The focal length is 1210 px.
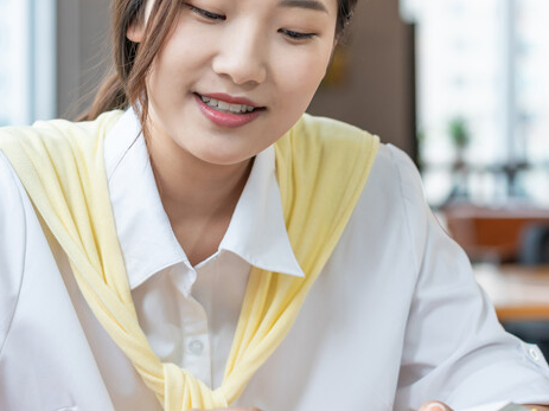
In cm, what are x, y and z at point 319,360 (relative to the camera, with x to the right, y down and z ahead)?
(5, 17, 129)

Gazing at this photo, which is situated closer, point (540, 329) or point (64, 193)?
point (64, 193)

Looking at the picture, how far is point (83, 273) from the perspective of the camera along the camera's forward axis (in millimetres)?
1159

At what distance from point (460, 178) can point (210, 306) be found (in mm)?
8235

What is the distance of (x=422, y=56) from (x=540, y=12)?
40.0 inches

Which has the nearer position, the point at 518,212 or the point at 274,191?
the point at 274,191

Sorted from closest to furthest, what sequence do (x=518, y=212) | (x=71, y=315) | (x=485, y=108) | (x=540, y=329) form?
(x=71, y=315) < (x=540, y=329) < (x=518, y=212) < (x=485, y=108)

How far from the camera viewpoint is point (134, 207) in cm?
124

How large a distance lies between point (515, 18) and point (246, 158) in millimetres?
8591

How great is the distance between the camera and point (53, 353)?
1.17 m

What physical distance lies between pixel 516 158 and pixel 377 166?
8421 mm

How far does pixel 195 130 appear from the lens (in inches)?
46.7

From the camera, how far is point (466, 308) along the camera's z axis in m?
1.31

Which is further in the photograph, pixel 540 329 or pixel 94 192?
pixel 540 329

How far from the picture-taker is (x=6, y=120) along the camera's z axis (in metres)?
4.83

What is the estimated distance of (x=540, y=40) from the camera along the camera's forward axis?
9.59 metres

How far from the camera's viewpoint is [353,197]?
52.8 inches

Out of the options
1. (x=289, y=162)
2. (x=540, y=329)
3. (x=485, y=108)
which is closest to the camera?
(x=289, y=162)

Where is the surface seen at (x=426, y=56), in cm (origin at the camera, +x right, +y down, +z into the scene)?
(117, -115, 939)

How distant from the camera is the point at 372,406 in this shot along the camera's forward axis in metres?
1.29

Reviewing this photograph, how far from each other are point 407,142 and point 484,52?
13.0 feet

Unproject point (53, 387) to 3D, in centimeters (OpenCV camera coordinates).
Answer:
(-22, 18, 118)

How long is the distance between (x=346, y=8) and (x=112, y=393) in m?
0.48
